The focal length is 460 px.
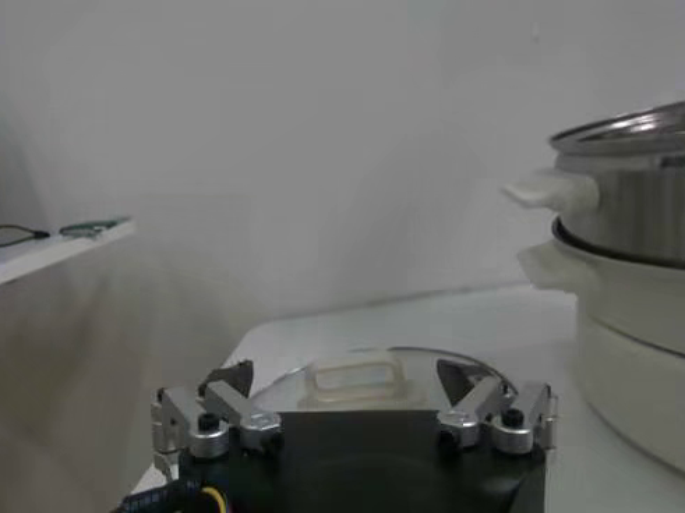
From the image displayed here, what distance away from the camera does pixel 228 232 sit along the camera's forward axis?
72.0 cm

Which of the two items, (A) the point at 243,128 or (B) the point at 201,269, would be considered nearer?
(A) the point at 243,128

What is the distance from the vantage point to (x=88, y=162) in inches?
28.54

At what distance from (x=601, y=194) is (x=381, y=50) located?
1.397ft

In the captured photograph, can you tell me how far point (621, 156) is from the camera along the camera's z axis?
0.892ft

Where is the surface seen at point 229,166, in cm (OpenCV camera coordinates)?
(-17.3, -13.7, 69.5)

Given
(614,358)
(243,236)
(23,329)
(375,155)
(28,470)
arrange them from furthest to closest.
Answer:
(28,470) > (23,329) > (243,236) > (375,155) > (614,358)

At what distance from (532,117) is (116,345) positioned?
2.492 ft

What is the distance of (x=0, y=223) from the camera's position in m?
0.77

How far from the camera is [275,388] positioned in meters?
0.52

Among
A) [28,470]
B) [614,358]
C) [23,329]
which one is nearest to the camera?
[614,358]

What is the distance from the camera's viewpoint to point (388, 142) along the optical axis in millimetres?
655

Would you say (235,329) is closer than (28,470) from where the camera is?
Yes

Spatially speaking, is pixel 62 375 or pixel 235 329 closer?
pixel 235 329

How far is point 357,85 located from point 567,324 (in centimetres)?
40.8

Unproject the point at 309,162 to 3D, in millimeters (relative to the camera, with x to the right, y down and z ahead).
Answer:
(-50, -139, 677)

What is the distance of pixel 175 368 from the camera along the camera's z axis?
0.79 m

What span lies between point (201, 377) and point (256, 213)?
1.011 ft

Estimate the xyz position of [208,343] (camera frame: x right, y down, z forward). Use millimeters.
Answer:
(-229, 148, 770)

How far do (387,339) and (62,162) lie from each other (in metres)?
0.60

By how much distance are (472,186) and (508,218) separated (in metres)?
0.07

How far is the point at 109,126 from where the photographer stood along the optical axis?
707mm

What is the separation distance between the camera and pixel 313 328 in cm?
67.0
